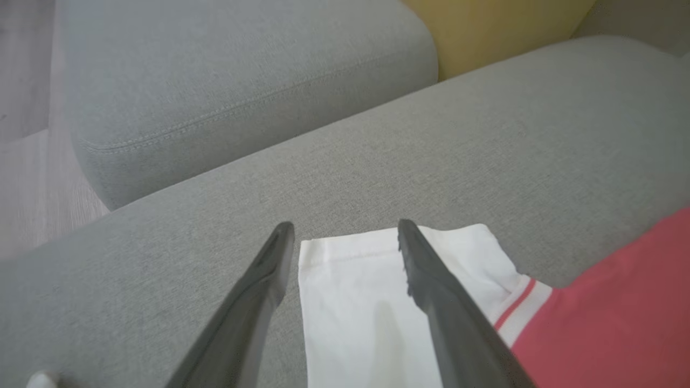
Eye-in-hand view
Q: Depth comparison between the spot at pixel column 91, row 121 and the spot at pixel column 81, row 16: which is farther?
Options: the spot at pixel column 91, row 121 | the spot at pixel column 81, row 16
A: the spot at pixel column 81, row 16
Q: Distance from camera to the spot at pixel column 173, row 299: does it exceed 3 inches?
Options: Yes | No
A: Yes
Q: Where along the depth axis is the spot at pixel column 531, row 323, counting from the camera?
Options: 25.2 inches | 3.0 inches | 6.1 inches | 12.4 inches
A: 6.1 inches
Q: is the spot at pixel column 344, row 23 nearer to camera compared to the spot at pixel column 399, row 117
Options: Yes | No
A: No
